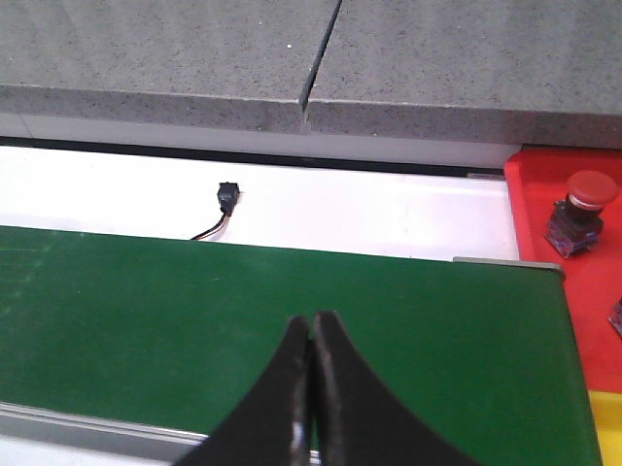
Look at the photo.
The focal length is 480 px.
the green conveyor belt seen at (146, 330) horizontal offset from tool tip	left 4.7 inches
the red cap seen at (593, 188) L-R distance from jaws	right 8.8 inches
the red tray seen at (536, 172) left-right offset	right 9.0 inches
claw tip to the connector seen at (227, 194) distance	15.9 inches
the red tray seen at (536, 172) camera distance	19.4 inches
